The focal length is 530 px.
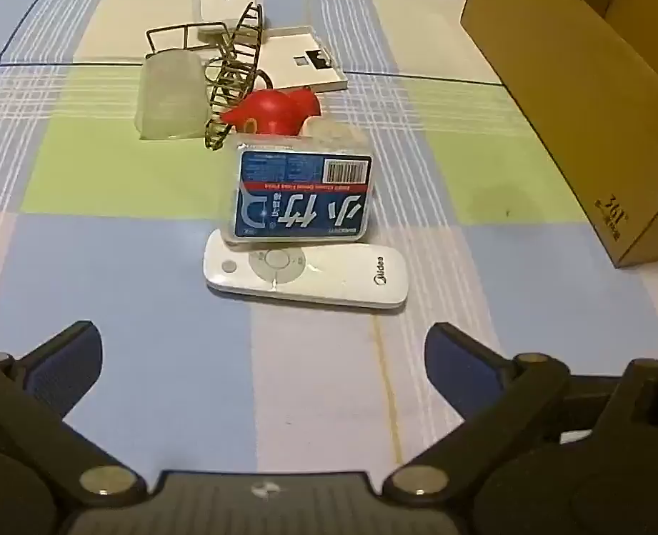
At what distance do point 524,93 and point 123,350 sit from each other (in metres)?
0.397

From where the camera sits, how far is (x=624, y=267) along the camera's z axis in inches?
14.62

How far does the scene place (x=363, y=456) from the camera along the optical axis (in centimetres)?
26.0

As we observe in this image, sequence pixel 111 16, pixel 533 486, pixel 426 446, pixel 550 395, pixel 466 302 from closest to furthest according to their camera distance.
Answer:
pixel 533 486 < pixel 550 395 < pixel 426 446 < pixel 466 302 < pixel 111 16

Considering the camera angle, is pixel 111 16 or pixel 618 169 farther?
pixel 111 16

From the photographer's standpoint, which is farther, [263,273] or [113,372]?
[263,273]

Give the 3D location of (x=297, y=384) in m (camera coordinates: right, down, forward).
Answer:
(-0.016, 0.062, 0.276)

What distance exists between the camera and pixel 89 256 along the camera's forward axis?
0.956 feet

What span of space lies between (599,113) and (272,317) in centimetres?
28.2

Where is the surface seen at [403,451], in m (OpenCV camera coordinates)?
(0.040, 0.096, 0.266)

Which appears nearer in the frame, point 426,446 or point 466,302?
point 426,446

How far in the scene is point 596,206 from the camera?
37.7 cm

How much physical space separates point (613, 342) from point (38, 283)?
369 mm

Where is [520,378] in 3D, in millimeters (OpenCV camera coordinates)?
(35, 20, 90)

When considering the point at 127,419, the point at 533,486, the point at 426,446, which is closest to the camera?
the point at 533,486

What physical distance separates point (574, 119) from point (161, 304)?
33.7 centimetres

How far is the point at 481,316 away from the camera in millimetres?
324

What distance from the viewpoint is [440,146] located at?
1.344ft

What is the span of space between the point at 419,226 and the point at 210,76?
212 mm

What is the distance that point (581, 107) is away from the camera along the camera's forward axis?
1.228 feet

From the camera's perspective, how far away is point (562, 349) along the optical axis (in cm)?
32.0

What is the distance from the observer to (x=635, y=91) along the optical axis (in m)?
0.312

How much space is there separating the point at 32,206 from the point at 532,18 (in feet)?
1.409
